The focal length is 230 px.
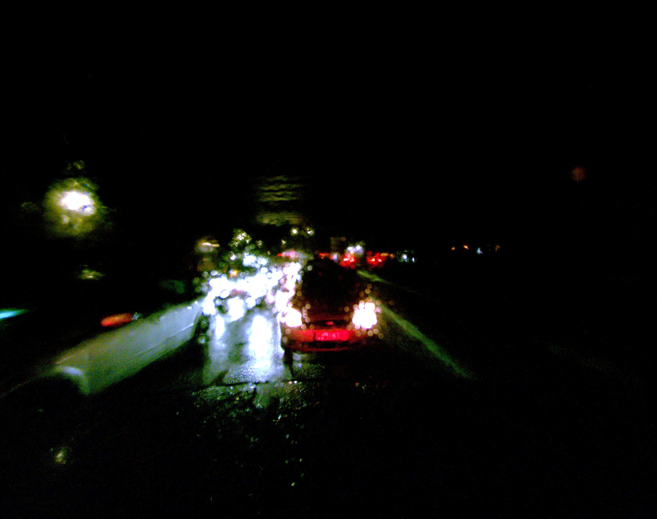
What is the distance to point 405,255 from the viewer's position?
6216 cm

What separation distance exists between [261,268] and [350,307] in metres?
6.75

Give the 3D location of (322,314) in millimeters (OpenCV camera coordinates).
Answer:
(-121, 833, 3679)

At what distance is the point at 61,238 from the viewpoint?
1033 centimetres

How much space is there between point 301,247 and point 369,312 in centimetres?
6587

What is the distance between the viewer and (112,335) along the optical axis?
2404mm

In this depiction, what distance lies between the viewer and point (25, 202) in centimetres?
909

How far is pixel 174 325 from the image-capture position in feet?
11.6

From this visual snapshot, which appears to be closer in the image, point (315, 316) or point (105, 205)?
point (315, 316)

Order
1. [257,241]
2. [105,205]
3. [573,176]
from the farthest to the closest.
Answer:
[257,241]
[105,205]
[573,176]

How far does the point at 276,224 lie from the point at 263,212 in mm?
5572

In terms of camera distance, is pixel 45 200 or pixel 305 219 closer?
pixel 45 200

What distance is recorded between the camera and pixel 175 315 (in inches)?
143

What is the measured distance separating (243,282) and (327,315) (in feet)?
17.9

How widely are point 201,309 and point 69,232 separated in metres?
11.7

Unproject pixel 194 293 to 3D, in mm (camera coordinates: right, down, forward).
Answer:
(-2609, 596, 4456)

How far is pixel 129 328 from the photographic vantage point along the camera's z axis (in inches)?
104

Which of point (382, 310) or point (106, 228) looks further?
point (106, 228)

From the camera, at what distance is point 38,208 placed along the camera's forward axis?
949 cm

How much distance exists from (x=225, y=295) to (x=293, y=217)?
459 inches

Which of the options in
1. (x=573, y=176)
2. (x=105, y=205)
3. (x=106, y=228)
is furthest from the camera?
(x=105, y=205)

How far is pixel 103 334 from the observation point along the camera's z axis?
266cm

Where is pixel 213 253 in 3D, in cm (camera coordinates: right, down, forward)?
(-1225, -96, 2438)
